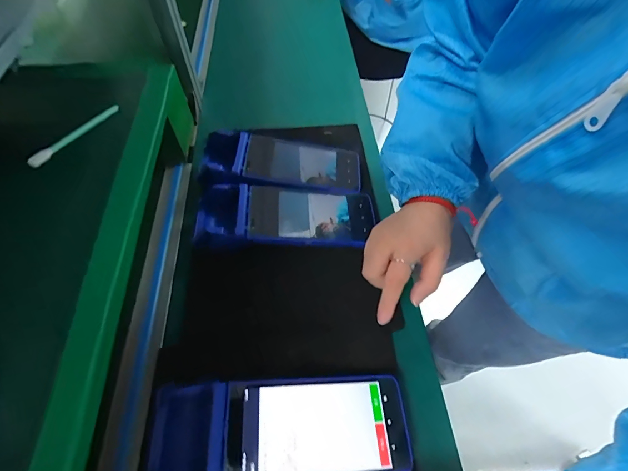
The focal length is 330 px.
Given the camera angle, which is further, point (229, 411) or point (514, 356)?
point (514, 356)

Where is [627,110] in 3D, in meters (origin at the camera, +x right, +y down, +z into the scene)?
(0.170, -0.068, 0.178)

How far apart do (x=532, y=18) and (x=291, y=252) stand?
0.292m

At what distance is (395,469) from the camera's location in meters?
0.283

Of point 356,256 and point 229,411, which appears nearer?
point 229,411

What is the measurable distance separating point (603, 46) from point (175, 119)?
0.463 metres

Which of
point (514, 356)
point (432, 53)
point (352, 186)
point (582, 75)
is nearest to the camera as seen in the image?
point (582, 75)

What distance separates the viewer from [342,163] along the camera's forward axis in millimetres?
476

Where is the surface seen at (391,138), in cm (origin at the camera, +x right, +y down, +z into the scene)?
(8.6, -10.8, 36.7)

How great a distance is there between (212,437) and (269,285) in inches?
6.08

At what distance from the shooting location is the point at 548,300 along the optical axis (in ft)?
1.184

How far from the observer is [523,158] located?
242 millimetres

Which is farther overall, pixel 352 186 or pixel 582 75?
pixel 352 186

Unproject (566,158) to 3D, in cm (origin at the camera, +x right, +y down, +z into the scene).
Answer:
(16.2, -5.0, 21.1)

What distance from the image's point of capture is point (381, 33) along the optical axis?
0.921 m

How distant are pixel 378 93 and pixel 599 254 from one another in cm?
140.6

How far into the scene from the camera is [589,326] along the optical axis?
349 millimetres

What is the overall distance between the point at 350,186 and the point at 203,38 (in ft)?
1.561

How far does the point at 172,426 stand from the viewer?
10.83 inches

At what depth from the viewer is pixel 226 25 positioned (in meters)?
0.778

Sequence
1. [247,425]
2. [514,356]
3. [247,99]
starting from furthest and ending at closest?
[247,99] > [514,356] > [247,425]

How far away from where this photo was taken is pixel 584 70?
194mm

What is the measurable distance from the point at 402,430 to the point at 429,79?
36.1 cm
